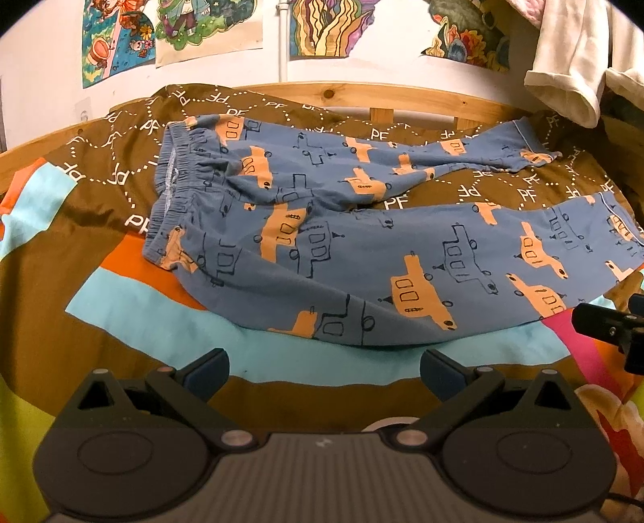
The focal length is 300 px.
**What is the depth value of the bedspread at pixel x=258, y=358 in metres? Roughly is fine. Digits only.**
0.21

**In this image, which is closer: point x=347, y=398 or the pants at pixel x=362, y=258?**
point x=347, y=398

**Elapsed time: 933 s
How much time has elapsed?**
933 seconds

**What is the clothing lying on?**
It is lying on a colourful patterned bed cover, mostly brown with light blue, orange and other colours.

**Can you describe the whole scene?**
A pair of blue-grey children's pants with orange and outlined vehicle-like shapes lies across a brown, multicoloured bed cover. Behind it are a wooden bed frame and a white wall with colourful pictures on it. A dark gripper fills the bottom of the view, with another dark device at the right edge.

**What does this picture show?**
It shows a pair of patterned blue-grey pants spread out on a colourful bed, with a dark gripper in the foreground.

